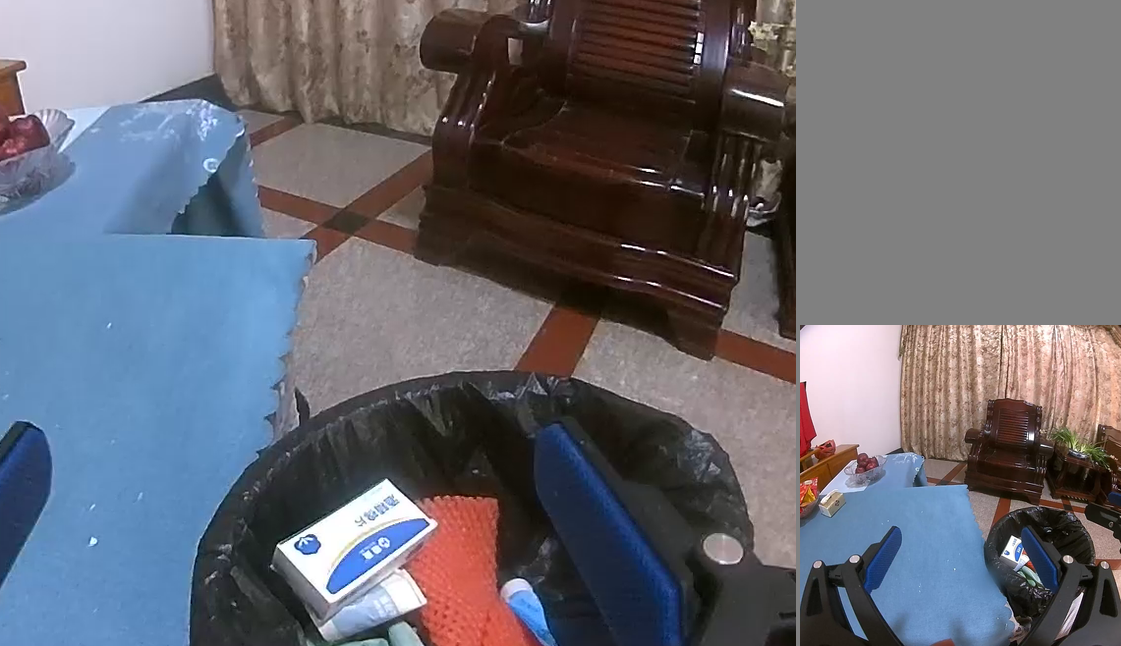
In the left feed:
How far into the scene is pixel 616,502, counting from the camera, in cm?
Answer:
9.5
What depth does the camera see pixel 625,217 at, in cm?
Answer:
122.8
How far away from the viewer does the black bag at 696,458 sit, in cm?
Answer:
36.9
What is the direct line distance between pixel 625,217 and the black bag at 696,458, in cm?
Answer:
95.8
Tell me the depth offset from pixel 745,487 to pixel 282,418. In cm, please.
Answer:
-47.3
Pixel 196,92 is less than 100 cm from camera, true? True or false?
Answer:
false
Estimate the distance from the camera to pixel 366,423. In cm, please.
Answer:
44.2
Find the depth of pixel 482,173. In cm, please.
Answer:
136.6
